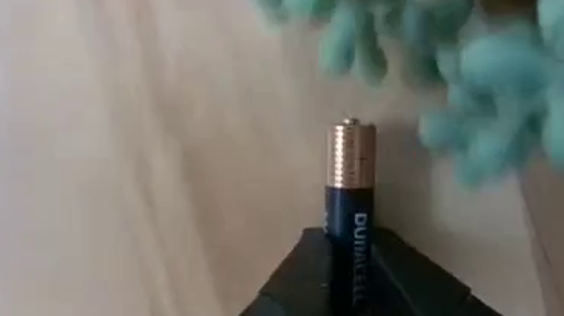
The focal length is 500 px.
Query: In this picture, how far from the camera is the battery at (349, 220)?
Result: Roughly 3.8 inches from the viewpoint.
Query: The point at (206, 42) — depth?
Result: About 4.3 inches.
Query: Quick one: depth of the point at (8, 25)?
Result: Close to 4.4 inches.
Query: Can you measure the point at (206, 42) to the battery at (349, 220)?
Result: Around 2.0 inches, point to point.
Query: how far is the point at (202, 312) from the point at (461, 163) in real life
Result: Just about 2.6 inches.
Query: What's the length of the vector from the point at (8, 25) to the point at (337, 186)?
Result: Around 3.2 inches, point to point.
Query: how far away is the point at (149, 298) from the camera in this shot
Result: That's 4.5 inches.
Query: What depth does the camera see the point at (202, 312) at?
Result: It's roughly 4.5 inches from the lens.
